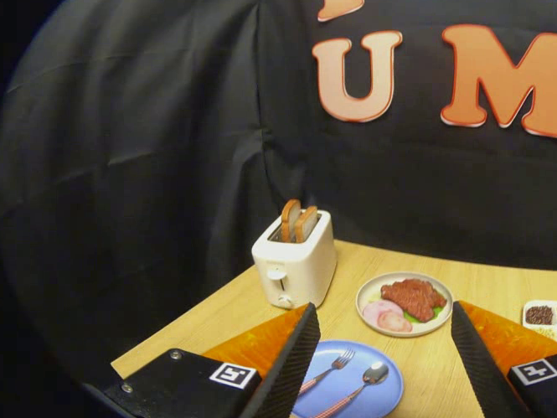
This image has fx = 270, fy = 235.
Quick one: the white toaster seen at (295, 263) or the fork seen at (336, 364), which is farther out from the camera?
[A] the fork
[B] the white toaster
[B] the white toaster
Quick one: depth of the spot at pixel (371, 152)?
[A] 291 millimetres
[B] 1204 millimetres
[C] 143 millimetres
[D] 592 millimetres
[D] 592 millimetres
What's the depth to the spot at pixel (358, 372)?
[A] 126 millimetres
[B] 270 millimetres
[B] 270 millimetres
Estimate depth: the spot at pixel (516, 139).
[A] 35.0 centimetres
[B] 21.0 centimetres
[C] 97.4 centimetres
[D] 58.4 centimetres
[A] 35.0 centimetres
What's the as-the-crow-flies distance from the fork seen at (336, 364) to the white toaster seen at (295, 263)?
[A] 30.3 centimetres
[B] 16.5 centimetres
[B] 16.5 centimetres
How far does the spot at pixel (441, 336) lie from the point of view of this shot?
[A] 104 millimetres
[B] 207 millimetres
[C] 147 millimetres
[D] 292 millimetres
[D] 292 millimetres
